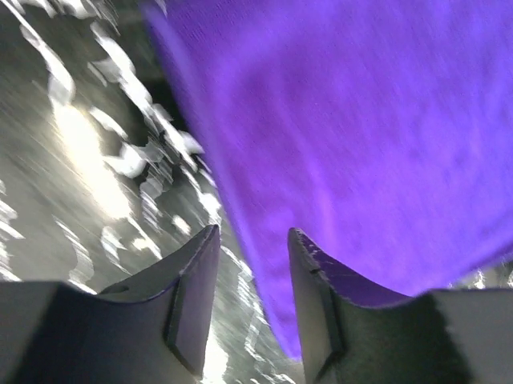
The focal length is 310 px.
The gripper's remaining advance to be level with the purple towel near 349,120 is eight centimetres.
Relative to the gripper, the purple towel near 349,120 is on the right.
